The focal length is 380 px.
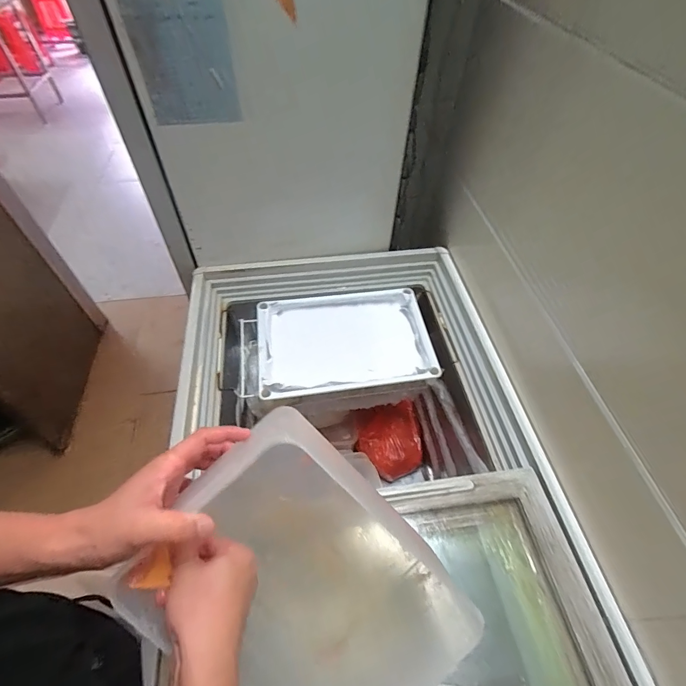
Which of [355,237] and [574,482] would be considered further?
[355,237]

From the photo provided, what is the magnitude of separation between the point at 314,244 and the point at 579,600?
31.30 inches

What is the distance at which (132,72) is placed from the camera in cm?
59.5

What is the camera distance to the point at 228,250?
2.842 ft

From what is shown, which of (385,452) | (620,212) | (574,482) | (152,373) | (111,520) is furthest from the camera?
(152,373)

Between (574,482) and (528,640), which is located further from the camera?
(574,482)

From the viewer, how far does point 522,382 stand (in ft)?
2.716

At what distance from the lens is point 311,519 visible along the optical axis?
0.516 metres

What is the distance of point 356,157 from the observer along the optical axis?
786 millimetres

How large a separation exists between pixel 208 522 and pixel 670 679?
2.117 ft

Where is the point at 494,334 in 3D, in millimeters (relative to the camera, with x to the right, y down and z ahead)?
(355, -21, 886)

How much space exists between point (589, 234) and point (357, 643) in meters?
0.836

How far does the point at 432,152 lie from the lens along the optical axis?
1204 millimetres

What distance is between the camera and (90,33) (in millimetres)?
566

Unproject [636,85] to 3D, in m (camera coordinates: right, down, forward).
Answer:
(0.497, -0.436, 0.641)

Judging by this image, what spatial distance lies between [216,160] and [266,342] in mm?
374

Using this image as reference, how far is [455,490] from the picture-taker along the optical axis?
1.921 ft

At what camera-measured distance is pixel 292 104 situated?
668 millimetres

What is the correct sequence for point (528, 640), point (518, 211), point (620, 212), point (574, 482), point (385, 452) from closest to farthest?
point (528, 640), point (574, 482), point (620, 212), point (518, 211), point (385, 452)

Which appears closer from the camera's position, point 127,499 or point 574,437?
point 127,499

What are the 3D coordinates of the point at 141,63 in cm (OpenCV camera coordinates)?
(-31.4, -43.5, 59.0)

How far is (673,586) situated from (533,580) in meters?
0.183

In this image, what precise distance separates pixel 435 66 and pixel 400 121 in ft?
1.323
